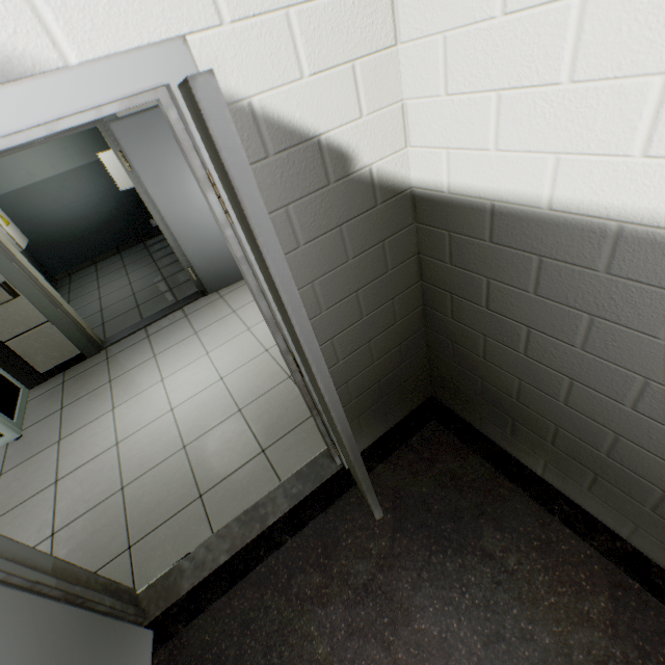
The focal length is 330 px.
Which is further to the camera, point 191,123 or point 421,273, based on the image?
point 421,273

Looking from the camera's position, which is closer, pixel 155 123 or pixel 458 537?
pixel 458 537

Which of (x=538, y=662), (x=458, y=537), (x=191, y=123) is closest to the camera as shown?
(x=191, y=123)

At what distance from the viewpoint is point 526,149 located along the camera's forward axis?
1.02 m

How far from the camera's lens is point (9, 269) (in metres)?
3.31

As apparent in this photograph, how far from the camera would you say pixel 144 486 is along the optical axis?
2.47 metres

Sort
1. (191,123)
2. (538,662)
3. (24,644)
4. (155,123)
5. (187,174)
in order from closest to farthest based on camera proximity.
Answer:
1. (191,123)
2. (24,644)
3. (538,662)
4. (155,123)
5. (187,174)

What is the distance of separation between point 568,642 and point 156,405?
3.20 metres

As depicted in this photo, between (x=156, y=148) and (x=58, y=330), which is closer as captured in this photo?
(x=156, y=148)

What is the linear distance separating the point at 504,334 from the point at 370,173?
0.92 meters

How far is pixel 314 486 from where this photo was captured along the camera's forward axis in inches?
84.5

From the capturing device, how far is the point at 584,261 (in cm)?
105

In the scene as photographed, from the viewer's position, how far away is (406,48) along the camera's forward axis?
1.16m

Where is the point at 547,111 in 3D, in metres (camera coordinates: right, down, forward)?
(0.60, -0.61, 0.92)

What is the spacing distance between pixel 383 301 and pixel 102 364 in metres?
3.70

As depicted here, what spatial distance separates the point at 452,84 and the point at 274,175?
0.66 metres

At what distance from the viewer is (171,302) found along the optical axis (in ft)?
15.2

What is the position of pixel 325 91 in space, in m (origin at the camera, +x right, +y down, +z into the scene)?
(-0.02, -0.81, 1.12)

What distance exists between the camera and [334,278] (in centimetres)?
148

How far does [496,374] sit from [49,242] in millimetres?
7935

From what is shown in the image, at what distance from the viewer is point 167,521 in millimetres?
2223

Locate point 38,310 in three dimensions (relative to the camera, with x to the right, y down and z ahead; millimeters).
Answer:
(-3157, -240, 3576)

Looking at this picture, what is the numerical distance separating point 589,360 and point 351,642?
1623mm
